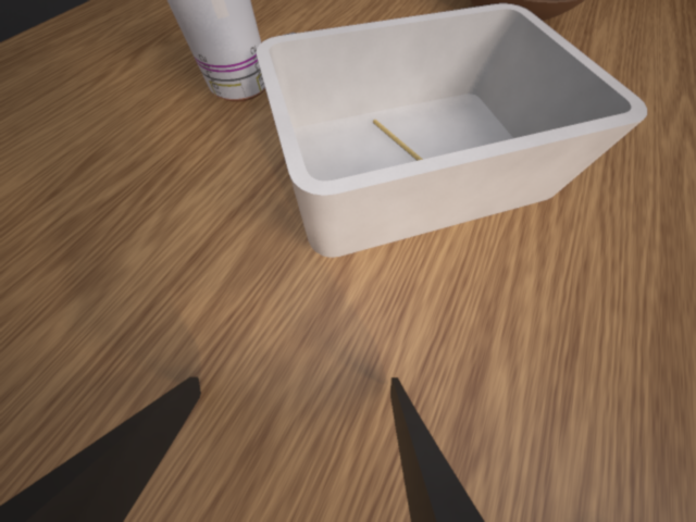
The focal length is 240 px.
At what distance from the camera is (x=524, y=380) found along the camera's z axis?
0.400ft

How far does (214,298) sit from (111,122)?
0.187 meters

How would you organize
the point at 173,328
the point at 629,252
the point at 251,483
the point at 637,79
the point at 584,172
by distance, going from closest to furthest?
the point at 251,483, the point at 173,328, the point at 629,252, the point at 584,172, the point at 637,79

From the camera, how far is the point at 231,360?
12.5cm

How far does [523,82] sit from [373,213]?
0.160 meters

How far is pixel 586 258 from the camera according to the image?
0.494 ft

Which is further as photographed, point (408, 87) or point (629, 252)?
point (408, 87)

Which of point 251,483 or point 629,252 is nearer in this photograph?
point 251,483

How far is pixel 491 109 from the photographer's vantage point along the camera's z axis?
0.202m

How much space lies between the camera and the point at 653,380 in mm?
122

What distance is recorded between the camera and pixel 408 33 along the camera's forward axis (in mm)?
159

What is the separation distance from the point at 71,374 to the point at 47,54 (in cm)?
32.2

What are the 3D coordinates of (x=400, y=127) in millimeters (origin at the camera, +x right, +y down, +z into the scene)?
(42, -106, 194)

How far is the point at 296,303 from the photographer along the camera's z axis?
0.450ft

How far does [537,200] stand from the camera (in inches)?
6.52

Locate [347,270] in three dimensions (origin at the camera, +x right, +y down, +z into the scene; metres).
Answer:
(0.000, 0.006, 0.146)

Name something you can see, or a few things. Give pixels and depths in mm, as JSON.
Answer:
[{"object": "bin", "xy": [435, 112], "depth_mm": 202}]

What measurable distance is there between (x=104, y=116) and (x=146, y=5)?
194 millimetres
